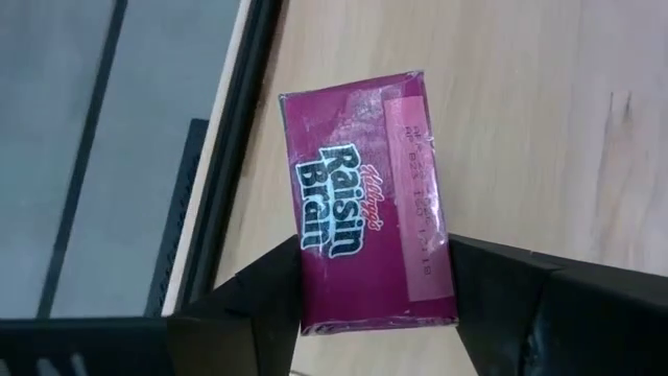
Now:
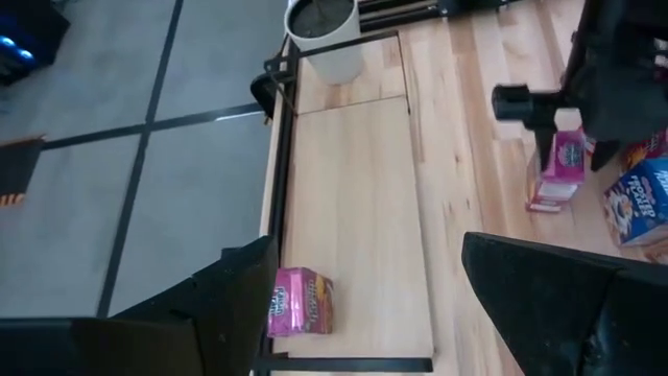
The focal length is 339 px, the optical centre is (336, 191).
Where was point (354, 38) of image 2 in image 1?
out of view
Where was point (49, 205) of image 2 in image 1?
[18, 38]
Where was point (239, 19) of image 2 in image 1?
out of view
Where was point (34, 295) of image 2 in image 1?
[9, 142]
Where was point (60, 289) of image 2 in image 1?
[35, 141]
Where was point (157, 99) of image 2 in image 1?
out of view
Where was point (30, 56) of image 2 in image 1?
out of view
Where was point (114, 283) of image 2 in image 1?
[92, 144]
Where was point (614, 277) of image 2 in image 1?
on the gripper
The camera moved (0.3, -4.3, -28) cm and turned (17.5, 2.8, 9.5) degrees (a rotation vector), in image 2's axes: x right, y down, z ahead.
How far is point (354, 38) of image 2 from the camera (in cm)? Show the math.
Match in image 1: out of view, so can't triangulate
Depth by eye ≈ 57.4 cm
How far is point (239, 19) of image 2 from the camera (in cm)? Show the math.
Match in image 1: out of view, so can't triangulate
Depth by eye ≈ 191.7 cm
